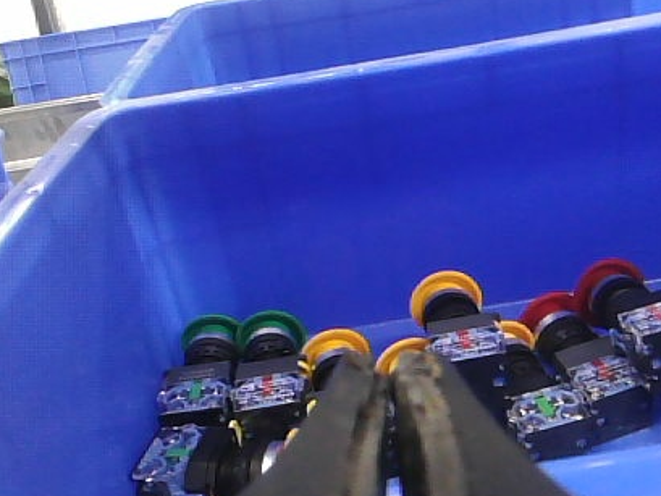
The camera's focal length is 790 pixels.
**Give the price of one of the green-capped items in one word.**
Unknown

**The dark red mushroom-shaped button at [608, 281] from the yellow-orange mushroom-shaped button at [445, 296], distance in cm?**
Looks like 8 centimetres.

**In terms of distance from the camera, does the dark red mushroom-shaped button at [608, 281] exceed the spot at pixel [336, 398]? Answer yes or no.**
yes

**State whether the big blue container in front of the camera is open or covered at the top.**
Open at the top

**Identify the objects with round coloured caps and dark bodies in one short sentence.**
They appear to be electrical push buttons with black switch blocks attached.

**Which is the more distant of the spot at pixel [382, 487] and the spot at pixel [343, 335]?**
That's the spot at pixel [343, 335].

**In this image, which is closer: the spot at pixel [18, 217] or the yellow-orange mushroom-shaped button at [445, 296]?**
The spot at pixel [18, 217], by the look of it.

